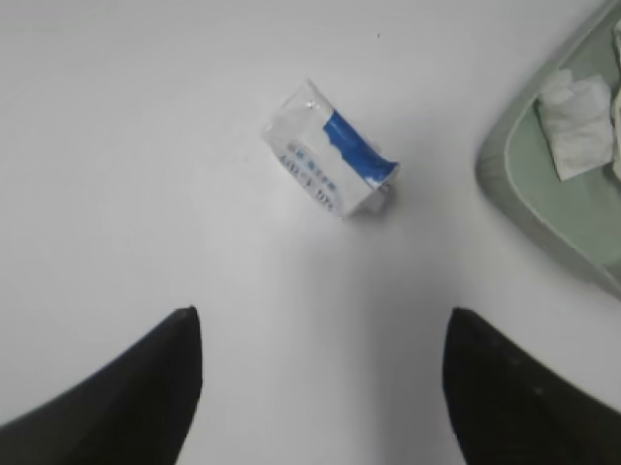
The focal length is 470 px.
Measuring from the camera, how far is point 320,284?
1.120ft

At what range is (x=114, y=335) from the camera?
1.152 ft

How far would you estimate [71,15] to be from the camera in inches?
13.75

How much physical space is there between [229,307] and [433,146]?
0.609ft

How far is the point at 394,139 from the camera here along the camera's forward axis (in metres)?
0.337

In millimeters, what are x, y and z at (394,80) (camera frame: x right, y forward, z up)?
(57, 337, 97)

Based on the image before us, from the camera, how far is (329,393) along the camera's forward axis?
0.342 m

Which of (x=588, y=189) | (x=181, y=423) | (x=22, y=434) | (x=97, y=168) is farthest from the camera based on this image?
(x=97, y=168)

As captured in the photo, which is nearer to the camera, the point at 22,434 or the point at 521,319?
the point at 22,434

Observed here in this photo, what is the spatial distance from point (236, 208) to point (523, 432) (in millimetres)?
284

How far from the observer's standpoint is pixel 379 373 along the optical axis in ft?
1.112

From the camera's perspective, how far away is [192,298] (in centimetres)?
34.7

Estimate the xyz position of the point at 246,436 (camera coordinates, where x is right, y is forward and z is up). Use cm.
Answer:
(-4.8, 34.6, -15.8)

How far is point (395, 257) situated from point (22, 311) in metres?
0.276

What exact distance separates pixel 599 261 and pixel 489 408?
0.285 m

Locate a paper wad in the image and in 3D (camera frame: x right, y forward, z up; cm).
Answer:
[574,136], at (16.7, 30.7, 5.3)

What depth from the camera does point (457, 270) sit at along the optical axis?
33.6 centimetres

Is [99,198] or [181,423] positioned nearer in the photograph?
[181,423]
